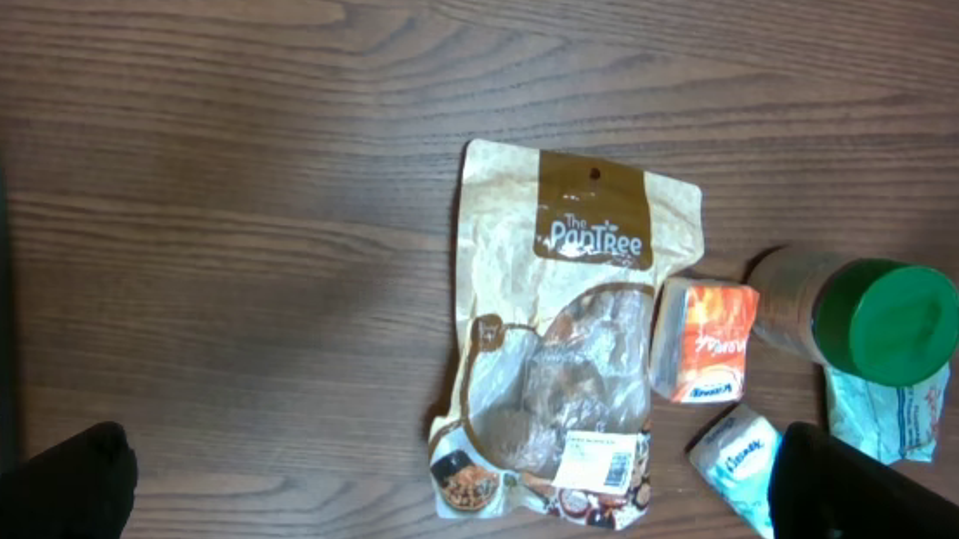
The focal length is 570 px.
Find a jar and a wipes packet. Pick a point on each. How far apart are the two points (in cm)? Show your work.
Jar: pixel (862, 312), depth ≈ 28.6 cm
Wipes packet: pixel (887, 416), depth ≈ 37.0 cm
Offset in the image plane ≈ 11.3 cm
Depth offset = 37.0 - 28.6 = 8.4 cm
Distance = sqrt(offset in the image plane^2 + depth offset^2) = sqrt(11.3^2 + 8.4^2) = 14.1 cm
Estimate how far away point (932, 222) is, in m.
0.377
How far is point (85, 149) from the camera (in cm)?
31.0
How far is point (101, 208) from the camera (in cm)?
31.5
